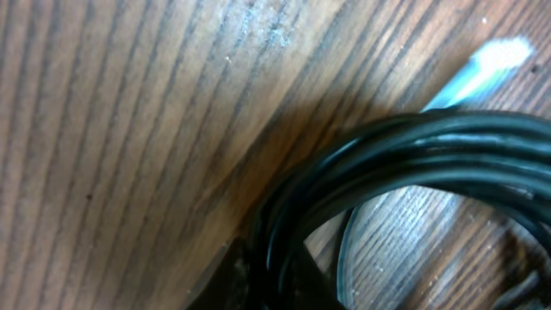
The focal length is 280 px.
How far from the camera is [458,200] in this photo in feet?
0.306

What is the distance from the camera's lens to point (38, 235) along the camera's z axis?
10.0cm

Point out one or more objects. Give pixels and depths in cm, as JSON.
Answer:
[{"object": "pale plug", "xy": [498, 56], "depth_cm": 8.3}]

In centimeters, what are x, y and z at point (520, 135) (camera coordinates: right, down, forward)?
(7.4, -0.6, 8.4)

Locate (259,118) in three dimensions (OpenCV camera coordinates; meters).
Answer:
(-0.005, -0.012, 0.089)

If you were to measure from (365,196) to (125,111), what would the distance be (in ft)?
0.266

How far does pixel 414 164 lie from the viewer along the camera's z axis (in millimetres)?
86

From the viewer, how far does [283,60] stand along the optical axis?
0.085 meters

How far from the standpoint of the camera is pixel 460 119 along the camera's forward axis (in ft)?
0.274

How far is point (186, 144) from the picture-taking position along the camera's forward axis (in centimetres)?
9.1

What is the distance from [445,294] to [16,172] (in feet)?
0.516

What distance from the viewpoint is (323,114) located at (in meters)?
0.088

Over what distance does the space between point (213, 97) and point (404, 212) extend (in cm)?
7.4

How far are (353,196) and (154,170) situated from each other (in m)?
0.065

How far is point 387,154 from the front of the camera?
8.6 cm
